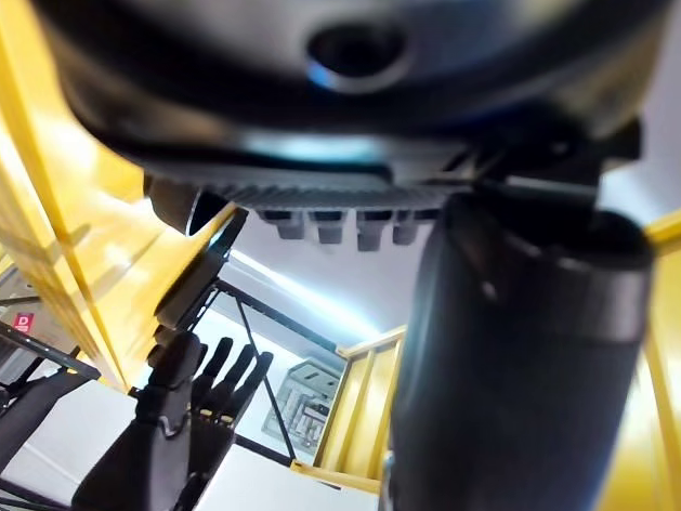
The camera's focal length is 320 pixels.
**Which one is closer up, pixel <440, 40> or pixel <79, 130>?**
pixel <440, 40>

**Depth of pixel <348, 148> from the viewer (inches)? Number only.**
2.1

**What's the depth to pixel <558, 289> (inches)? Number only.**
1.6

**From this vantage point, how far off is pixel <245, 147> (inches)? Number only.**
2.2

